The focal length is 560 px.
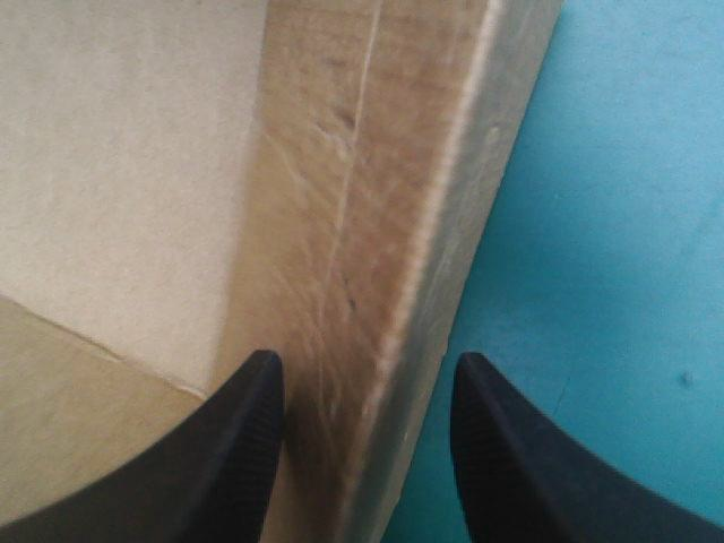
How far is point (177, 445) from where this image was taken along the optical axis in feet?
0.267

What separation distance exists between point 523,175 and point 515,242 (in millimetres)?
22

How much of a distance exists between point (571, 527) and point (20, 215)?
9.46 inches

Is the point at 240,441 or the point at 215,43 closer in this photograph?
the point at 240,441

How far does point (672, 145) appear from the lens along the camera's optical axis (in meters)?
0.166

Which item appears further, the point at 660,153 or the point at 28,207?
the point at 28,207

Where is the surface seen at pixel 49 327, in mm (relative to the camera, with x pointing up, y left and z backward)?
(-34, 130, -235)

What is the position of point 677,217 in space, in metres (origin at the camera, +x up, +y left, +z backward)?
(0.008, -0.094, -0.168)

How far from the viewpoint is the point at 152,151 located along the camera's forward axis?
0.212 metres

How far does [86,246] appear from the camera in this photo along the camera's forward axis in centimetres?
22.7

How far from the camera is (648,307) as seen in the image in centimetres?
17.4

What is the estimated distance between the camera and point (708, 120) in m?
0.162

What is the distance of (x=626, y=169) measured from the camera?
0.171 m

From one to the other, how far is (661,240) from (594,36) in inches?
2.54

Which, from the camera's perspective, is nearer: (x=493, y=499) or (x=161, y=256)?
(x=493, y=499)

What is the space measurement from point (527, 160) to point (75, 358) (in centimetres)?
18.4

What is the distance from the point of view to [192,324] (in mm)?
218
